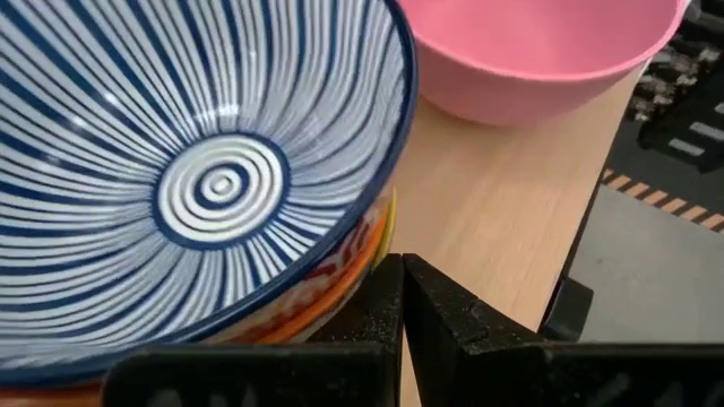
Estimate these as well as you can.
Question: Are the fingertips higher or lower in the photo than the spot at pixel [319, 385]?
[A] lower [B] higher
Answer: [B]

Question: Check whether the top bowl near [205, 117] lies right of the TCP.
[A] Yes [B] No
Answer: [B]

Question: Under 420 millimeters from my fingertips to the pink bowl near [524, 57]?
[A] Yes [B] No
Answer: [A]

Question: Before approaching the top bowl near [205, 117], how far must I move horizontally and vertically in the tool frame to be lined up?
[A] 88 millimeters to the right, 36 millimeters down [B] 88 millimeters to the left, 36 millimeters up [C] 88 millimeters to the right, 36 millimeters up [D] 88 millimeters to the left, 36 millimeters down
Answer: [B]

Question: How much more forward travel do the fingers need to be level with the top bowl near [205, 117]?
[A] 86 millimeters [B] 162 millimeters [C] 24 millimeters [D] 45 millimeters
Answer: [A]

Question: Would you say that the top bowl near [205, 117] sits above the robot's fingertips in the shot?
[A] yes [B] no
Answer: [A]

